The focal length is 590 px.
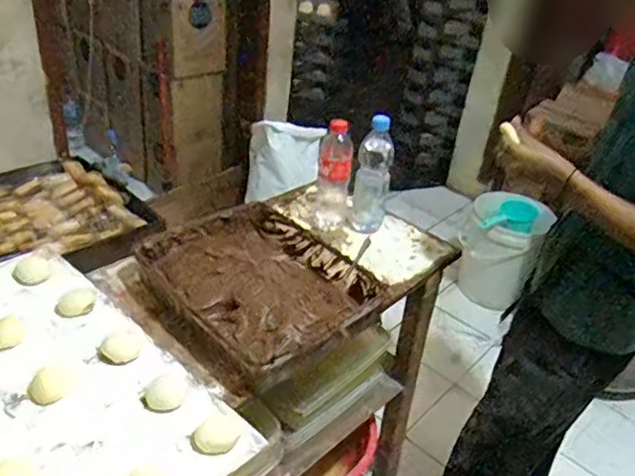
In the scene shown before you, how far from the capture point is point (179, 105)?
2832mm

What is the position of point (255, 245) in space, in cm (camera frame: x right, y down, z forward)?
(-12.3, 1.4, 118.0)

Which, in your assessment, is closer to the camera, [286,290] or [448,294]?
[286,290]

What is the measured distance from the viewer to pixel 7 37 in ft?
5.669

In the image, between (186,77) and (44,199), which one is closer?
(44,199)

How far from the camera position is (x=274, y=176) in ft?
8.705

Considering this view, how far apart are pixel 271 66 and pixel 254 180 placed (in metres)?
0.535

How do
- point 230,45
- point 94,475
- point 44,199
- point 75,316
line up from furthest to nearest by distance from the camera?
1. point 230,45
2. point 44,199
3. point 75,316
4. point 94,475

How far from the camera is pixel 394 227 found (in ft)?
4.214

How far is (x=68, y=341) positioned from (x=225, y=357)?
9.20 inches

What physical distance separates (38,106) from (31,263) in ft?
3.350

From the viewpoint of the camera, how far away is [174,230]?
1.081 meters

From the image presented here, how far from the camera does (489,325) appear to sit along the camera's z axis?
94.99 inches

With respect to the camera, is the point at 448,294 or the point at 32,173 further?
the point at 448,294

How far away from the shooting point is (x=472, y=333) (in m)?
2.432

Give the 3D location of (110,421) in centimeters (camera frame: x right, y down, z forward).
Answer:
(-27.2, 24.0, 77.3)

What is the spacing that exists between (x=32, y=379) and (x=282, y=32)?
2125 mm

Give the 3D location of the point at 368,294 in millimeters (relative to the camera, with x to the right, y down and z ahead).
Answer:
(88, 98, 1014)

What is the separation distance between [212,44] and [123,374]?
211.0 centimetres

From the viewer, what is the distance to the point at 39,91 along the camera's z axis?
1861 millimetres

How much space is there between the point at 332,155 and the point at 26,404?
0.713m

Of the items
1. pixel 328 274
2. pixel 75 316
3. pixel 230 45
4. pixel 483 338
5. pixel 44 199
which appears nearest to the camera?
pixel 75 316

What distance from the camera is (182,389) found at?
0.825 m
